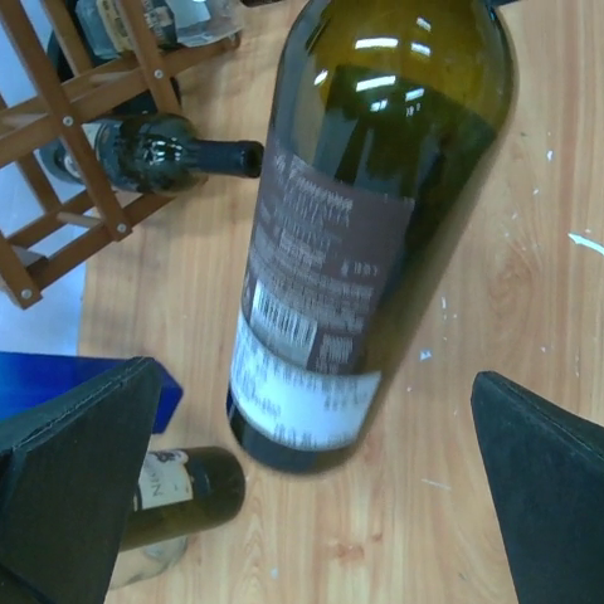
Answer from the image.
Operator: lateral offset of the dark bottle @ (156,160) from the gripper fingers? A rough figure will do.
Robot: left by 14 cm
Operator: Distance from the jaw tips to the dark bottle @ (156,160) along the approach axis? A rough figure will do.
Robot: approx. 32 cm
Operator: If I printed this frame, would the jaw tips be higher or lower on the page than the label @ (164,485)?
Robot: higher
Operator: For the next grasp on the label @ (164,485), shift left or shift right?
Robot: left
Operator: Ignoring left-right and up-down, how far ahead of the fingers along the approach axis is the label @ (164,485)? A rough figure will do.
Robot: approx. 8 cm
